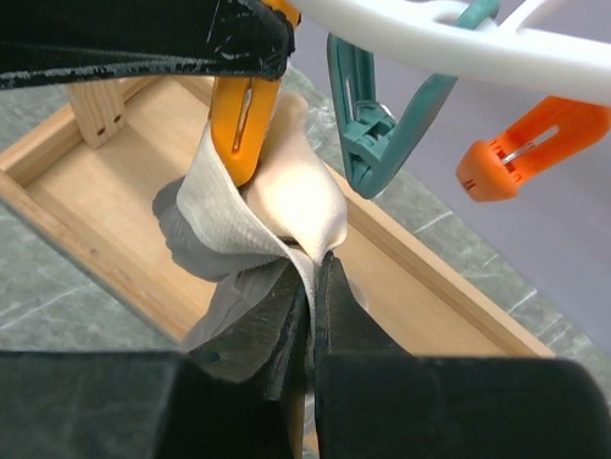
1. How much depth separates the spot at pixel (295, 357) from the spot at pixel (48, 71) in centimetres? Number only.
2.3
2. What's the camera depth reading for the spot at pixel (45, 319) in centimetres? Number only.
46.7
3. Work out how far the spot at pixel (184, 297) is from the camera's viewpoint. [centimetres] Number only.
49.8
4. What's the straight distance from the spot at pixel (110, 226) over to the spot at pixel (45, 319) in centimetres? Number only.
10.4
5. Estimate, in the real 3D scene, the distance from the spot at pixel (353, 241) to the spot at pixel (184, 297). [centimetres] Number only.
19.6
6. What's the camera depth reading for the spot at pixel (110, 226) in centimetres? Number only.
50.0
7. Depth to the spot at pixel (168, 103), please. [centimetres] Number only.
55.5
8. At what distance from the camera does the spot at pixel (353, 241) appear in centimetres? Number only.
56.0
